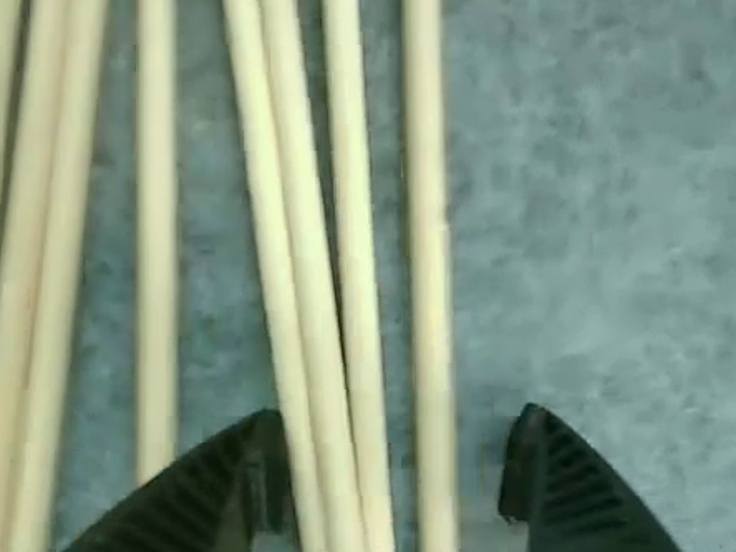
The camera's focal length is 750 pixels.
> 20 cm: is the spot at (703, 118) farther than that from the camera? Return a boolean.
false
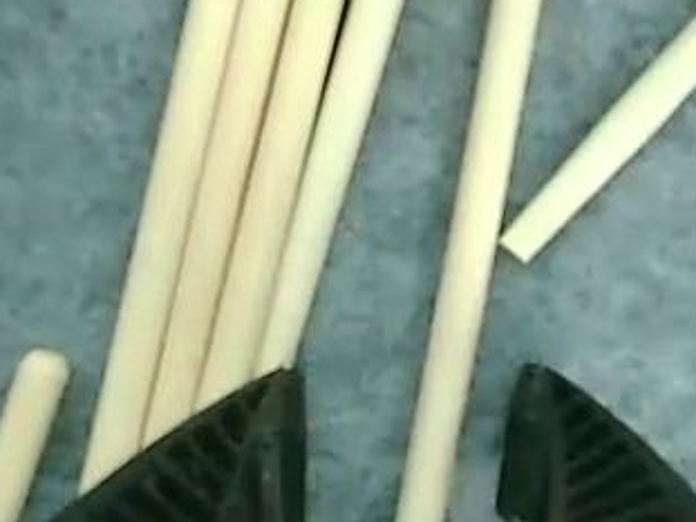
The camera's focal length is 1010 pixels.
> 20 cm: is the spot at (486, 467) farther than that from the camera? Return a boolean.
false
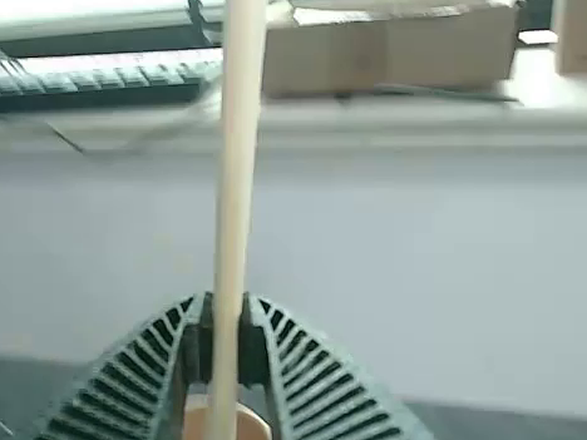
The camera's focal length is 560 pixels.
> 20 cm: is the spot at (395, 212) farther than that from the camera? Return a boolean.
true
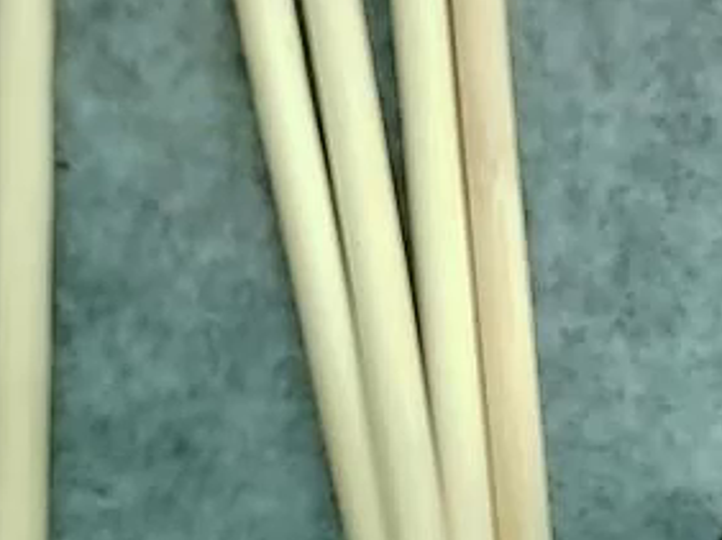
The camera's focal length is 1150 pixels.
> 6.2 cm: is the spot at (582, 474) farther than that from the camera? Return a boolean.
true
